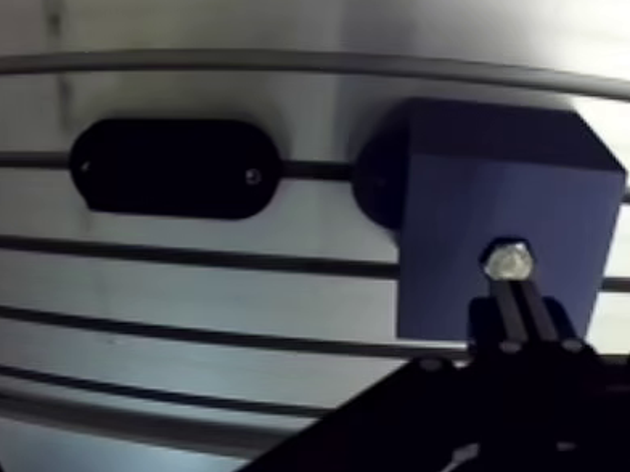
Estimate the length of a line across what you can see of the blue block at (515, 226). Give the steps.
Actual span ≈ 7.3 cm
Edges: (404, 217), (611, 235)
Span in pixels = √((611 - 404)² + (235 - 217)²) = 208 px
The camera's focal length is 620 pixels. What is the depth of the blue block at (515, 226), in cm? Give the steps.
Distance from the camera = focal length × actual span / span in pixels = 620 × 7.3 / 208 = 21.8 cm
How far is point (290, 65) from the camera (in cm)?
25.8
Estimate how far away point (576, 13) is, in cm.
23.9
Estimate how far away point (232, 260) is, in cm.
30.2
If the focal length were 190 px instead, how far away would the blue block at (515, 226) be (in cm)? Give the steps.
Distance from the camera = focal length × actual span / span in pixels = 190 × 7.3 / 208 = 6.7 cm
